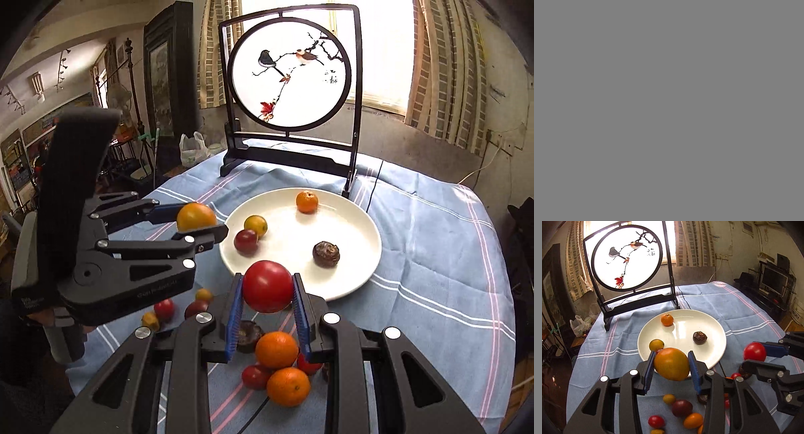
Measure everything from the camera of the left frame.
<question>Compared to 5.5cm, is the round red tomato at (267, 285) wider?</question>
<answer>no</answer>
